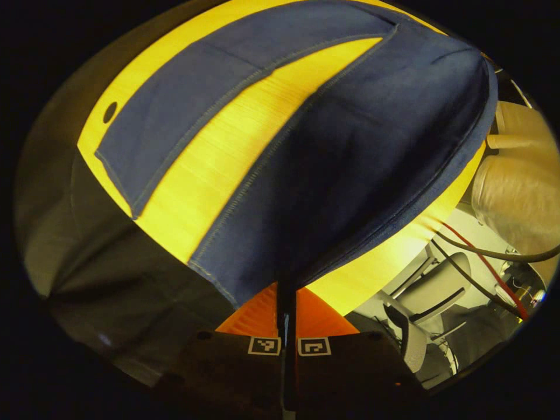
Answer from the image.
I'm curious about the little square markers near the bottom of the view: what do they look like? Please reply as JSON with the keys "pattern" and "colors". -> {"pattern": "blocky square tag", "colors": ["black", "white"]}
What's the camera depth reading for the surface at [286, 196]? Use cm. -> 19 centimeters
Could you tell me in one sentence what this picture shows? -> A wide-angle gripper camera looks down at dark blue fabric lying on a bright yellowish surface, with dark cloth on one side and a cluttered room with a chair on the other.
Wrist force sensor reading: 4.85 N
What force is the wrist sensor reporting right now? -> 4.85 N
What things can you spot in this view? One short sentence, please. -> I can see blue fabric, a yellowish tabletop, dark cloth, orange gripper fingers, a chair and some cables.
